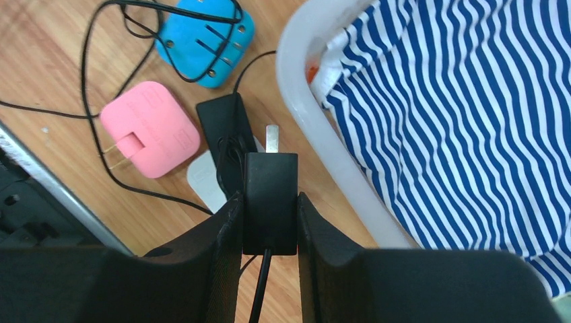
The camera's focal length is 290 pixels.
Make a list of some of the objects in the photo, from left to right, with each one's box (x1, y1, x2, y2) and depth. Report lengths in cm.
pink plug adapter: [100, 81, 200, 178]; 21.6 cm
blue plastic adapter: [156, 0, 255, 88]; 21.1 cm
white plastic adapter: [187, 137, 265, 213]; 22.9 cm
white plastic basket: [276, 0, 412, 248]; 13.9 cm
blue striped cloth: [323, 0, 571, 297]; 22.7 cm

